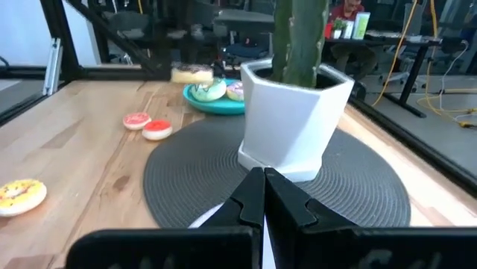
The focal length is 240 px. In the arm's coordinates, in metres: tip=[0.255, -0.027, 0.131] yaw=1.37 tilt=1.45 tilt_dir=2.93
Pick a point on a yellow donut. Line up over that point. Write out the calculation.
Yellow donut: at (24, 193)
Where the gripper would land: below the image
Gap right in the image: about -0.252 m
Gap up in the image: about 0.123 m
Image right, in the arm's axes = (cos(yaw), sin(yaw)) = (cos(1.37), sin(1.37)) = (0.199, 0.980)
Image up, in the arm's axes = (-sin(yaw), cos(yaw)) = (-0.980, 0.199)
Move = gap right * image right + gap up * image up = -0.252 * (0.199, 0.980) + 0.123 * (-0.980, 0.199) = (-0.171, -0.222) m
New position = tip + move = (0.255, -0.027) + (-0.171, -0.222) = (0.084, -0.249) m
Distance to move = sqrt((-0.171)^2 + (-0.222)^2) = 0.280 m
Lined up before moving (within 0.02 m)? 0.280 >= 0.02, so no
